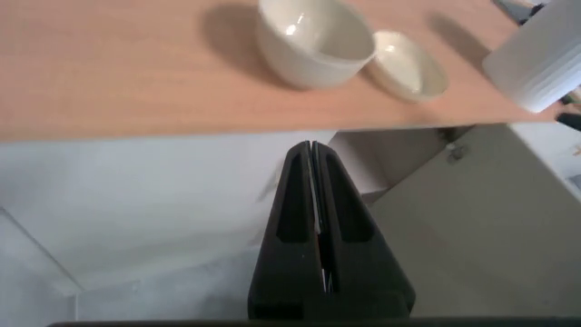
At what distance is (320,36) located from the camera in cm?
37.7

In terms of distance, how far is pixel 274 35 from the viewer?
28.8 cm

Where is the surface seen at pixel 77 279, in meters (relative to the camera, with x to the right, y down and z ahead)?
(-0.449, 0.238, 0.617)

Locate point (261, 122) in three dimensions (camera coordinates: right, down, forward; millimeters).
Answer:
(-25, -41, 268)

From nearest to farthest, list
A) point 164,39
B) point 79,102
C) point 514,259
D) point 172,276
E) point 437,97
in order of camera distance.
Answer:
point 79,102 → point 164,39 → point 437,97 → point 514,259 → point 172,276

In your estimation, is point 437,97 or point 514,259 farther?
point 514,259

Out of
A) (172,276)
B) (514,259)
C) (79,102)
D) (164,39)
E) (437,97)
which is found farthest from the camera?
(172,276)

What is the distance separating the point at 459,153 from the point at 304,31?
0.459 m

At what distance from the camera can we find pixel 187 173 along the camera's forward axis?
1.294 feet

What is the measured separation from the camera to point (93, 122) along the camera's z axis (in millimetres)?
200

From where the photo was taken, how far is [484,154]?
0.594 m

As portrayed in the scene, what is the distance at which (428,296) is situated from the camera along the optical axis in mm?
763

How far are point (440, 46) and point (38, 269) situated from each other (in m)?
0.856

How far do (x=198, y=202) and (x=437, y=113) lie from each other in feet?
1.274

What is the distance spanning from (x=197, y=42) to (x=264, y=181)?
262mm

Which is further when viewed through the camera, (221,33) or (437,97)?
(437,97)

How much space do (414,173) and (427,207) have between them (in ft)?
0.296

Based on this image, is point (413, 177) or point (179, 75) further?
point (413, 177)

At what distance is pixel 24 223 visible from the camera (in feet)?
1.241

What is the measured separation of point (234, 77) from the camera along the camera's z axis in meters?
0.282

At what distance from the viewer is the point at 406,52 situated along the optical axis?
493mm

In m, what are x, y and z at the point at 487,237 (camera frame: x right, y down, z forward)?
(0.421, 0.149, 0.617)

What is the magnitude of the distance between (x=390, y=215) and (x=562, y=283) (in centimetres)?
37.4
